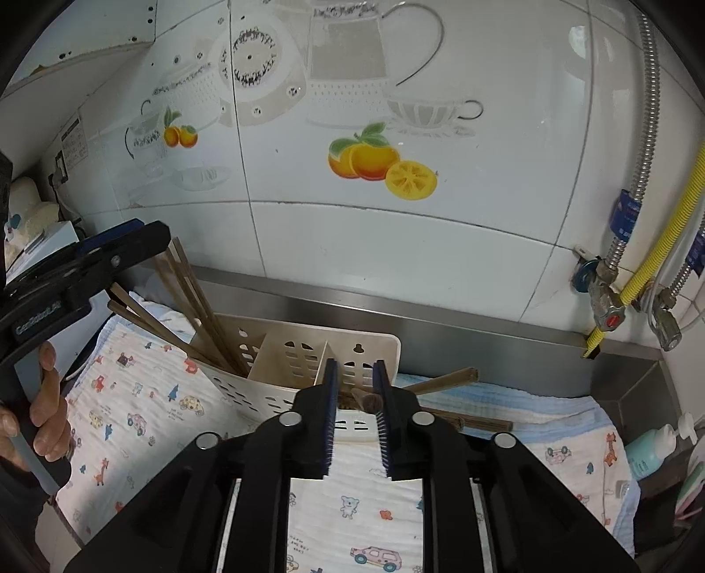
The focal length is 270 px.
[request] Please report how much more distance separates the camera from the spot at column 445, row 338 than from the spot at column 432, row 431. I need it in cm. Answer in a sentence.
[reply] Along the optical axis, the spot at column 445, row 338 is offset behind the spot at column 432, row 431 by 23.0 centimetres.
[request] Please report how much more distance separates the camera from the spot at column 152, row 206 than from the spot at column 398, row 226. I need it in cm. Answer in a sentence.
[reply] Along the optical axis, the spot at column 152, row 206 is offset behind the spot at column 398, row 226 by 6.7 centimetres.
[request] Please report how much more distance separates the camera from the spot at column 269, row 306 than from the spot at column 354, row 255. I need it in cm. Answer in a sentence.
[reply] Along the optical axis, the spot at column 269, row 306 is offset behind the spot at column 354, row 255 by 5.5 centimetres.
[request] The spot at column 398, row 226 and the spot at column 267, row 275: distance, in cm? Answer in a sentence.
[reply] The distance from the spot at column 398, row 226 to the spot at column 267, row 275 is 18.8 centimetres.
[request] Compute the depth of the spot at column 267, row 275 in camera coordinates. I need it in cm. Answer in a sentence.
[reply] The distance from the camera to the spot at column 267, row 275 is 35.1 centimetres.
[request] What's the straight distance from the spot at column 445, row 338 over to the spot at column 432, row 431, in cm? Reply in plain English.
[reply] Straight-line distance, the spot at column 445, row 338 to the spot at column 432, row 431: 24.6 centimetres.
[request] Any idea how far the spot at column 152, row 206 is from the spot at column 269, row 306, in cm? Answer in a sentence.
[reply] Measured point to point, the spot at column 152, row 206 and the spot at column 269, row 306 are 25.8 centimetres apart.
